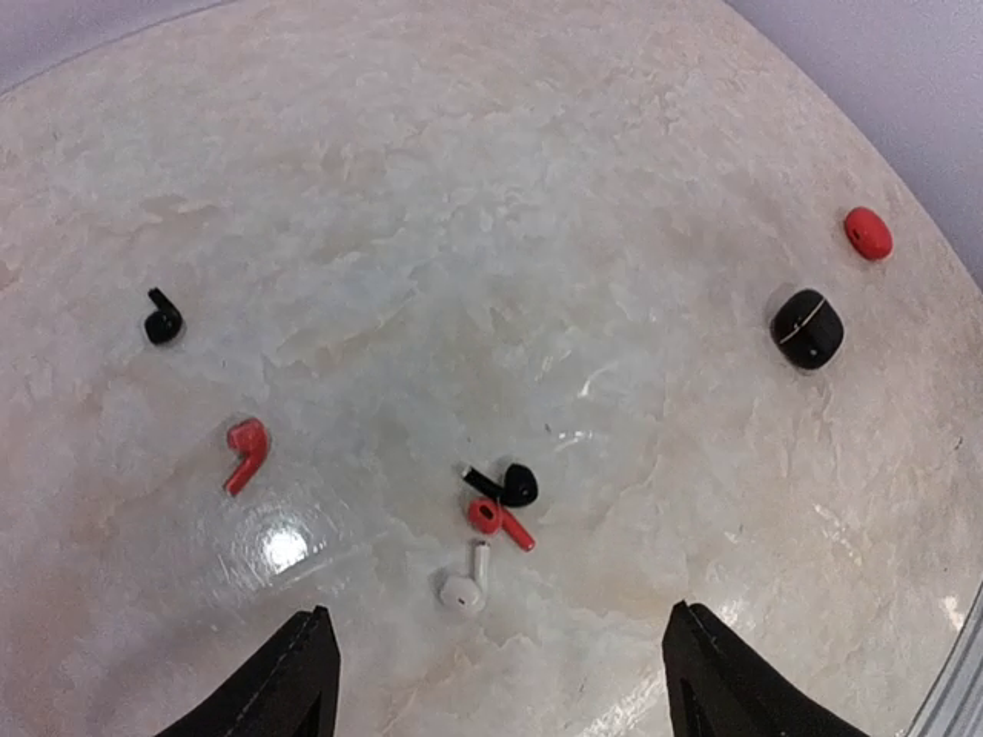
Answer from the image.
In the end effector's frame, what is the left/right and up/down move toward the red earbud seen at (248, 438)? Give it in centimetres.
9.8 cm to the left; 2.6 cm down.
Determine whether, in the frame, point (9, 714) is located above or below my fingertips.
Below.
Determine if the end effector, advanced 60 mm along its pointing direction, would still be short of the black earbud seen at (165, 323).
Yep.
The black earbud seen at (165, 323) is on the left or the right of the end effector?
Left.
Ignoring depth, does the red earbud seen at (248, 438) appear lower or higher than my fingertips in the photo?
Higher.
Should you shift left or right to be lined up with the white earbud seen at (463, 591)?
Left.
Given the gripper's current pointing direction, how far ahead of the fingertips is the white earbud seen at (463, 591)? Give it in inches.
~3.2 in.
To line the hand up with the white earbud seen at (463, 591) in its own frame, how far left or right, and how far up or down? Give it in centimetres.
1.3 cm to the left; 8.0 cm down.
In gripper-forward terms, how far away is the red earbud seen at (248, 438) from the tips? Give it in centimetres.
~10.6 cm.
